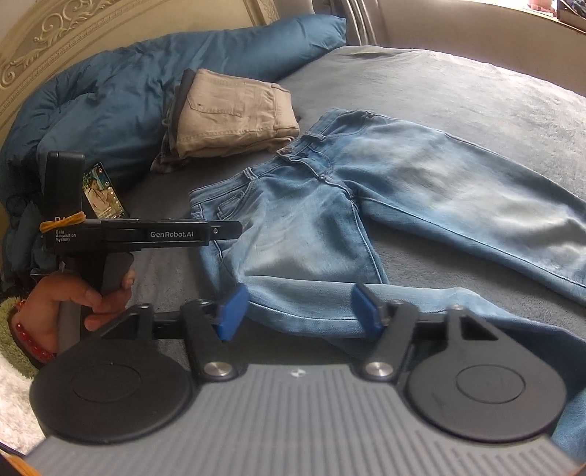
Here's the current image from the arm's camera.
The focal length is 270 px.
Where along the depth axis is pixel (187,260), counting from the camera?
approximately 0.378 metres
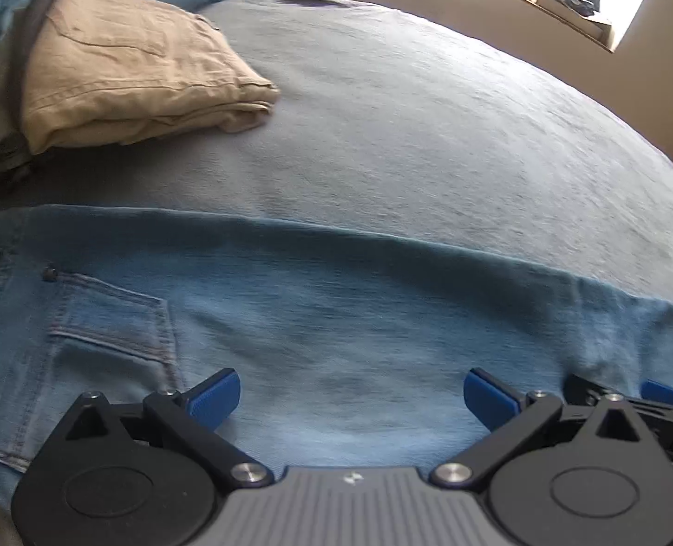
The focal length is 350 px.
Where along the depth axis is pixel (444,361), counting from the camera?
approximately 0.191 metres
